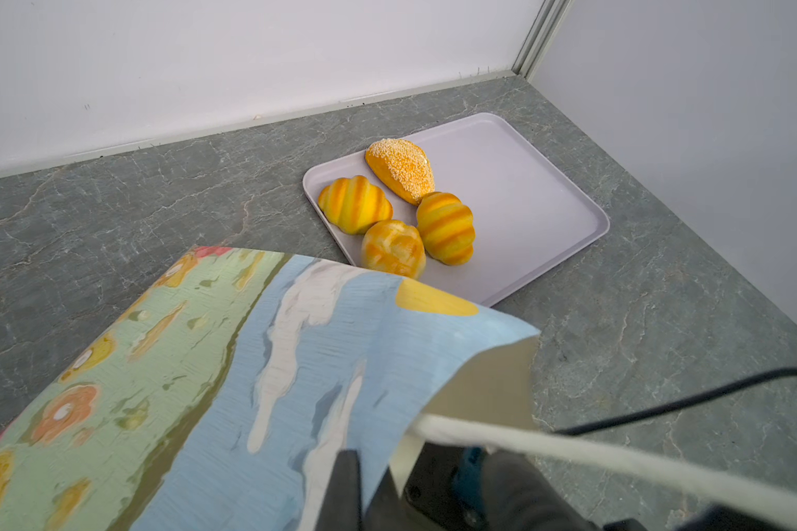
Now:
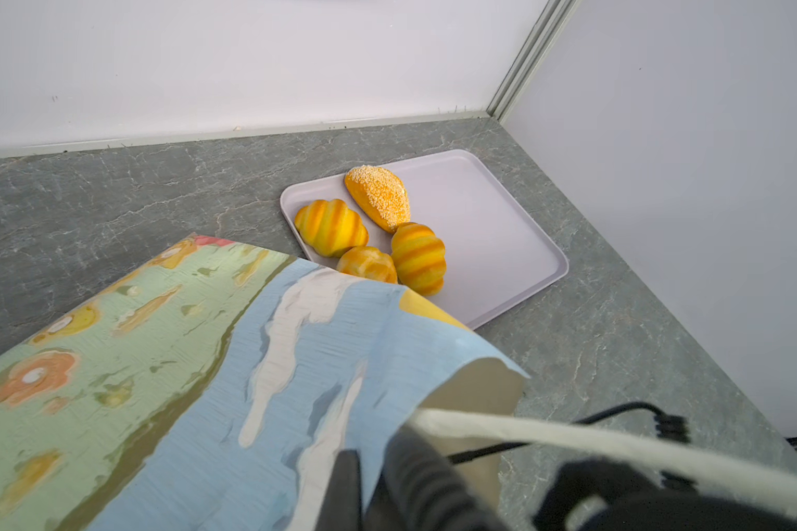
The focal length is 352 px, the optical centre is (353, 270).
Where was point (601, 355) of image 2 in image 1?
[649, 314]
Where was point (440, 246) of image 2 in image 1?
[467, 213]
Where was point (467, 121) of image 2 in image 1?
[491, 82]
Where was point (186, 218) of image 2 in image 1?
[215, 208]
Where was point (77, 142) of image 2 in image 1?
[111, 146]
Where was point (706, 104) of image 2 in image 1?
[765, 27]
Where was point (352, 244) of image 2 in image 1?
[376, 219]
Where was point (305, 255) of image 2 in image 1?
[327, 237]
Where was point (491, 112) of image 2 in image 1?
[517, 70]
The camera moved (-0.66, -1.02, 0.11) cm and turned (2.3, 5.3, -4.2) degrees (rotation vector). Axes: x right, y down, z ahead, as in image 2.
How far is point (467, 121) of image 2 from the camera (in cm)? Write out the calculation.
Match in image 1: (491, 82)
Lens distortion: small, but non-square pixels can throw off triangulation
Depth ~ 72.2 cm
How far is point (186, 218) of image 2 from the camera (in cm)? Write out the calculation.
Match in image 1: (215, 208)
Lens distortion: small
Corrected for the turn = (215, 208) rotated by (-2.3, -5.3, 4.2) degrees = (182, 209)
Disparity in y = 209 - 218 = -9 px, too small to triangulate
Depth ~ 42.1 cm
